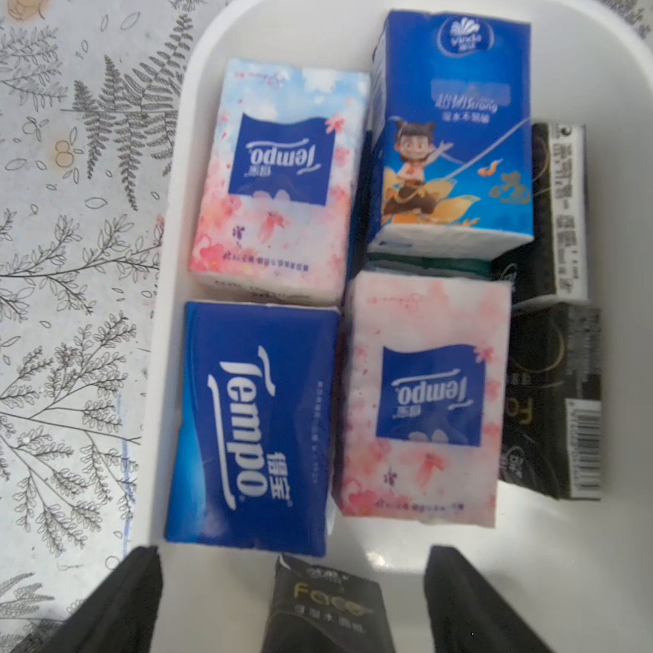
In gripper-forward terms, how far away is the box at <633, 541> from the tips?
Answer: about 2.7 centimeters
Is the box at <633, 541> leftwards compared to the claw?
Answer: no
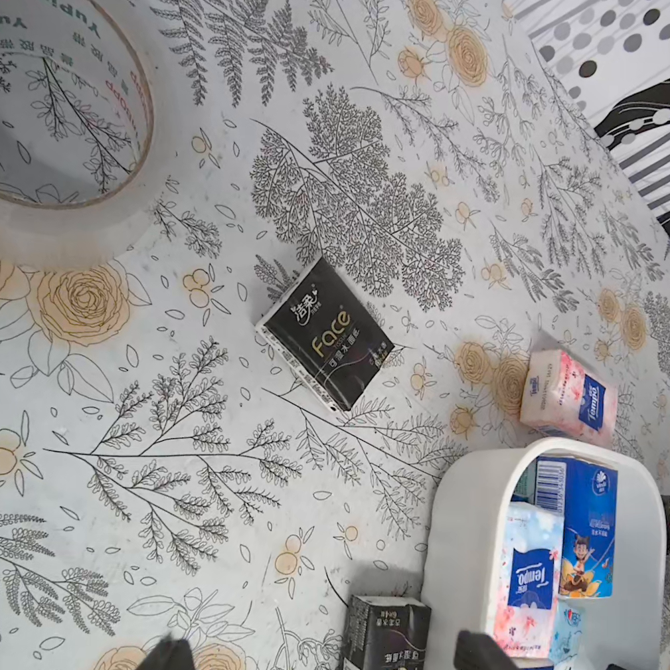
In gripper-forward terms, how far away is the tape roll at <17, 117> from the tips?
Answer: about 15.6 centimeters
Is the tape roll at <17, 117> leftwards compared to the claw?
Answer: yes
